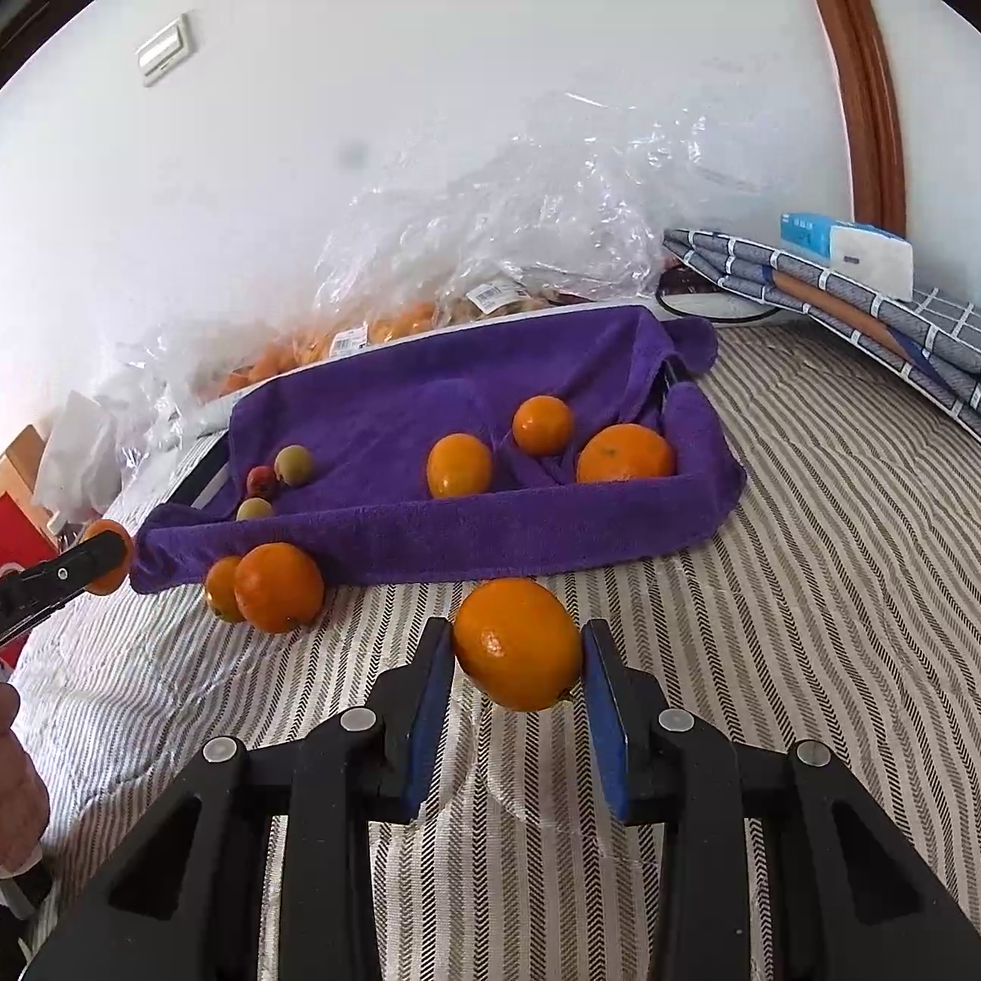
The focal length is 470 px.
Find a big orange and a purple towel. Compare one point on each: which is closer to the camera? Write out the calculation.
Big orange: at (518, 645), depth ≈ 10.6 cm
Purple towel: at (371, 413), depth ≈ 33.5 cm
Comparison: 10.6 < 33.5
Answer: big orange
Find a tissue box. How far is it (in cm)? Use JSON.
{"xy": [866, 253], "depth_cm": 25.5}
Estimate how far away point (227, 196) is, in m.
0.381
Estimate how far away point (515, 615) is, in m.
0.110
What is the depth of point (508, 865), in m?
0.106
